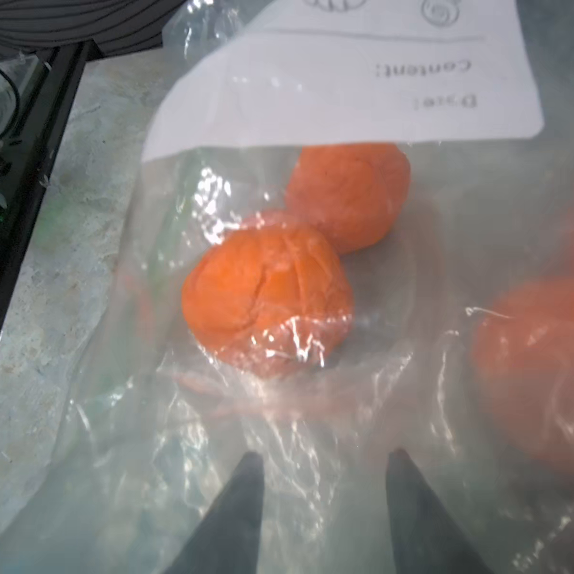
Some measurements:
(1) What left-right and up-down translation of the end effector aligns it with the white label, leaving depth alone? (Unit: cm) Write numbers in words.
Solution: zero centimetres to the right and ten centimetres up
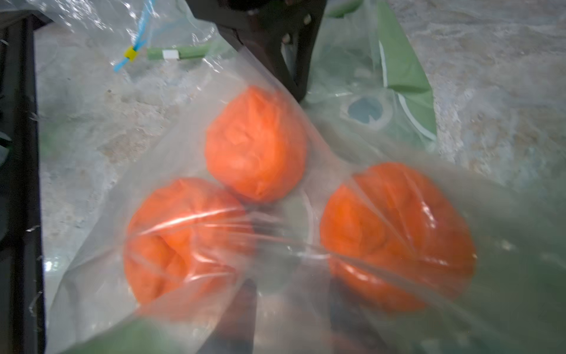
(2) What left-right and up-down translation of the end effector aligns it with the orange seen at (256, 137), leaving depth alone? (Unit: cm) Write numbers in words.
Solution: two centimetres to the left and five centimetres up
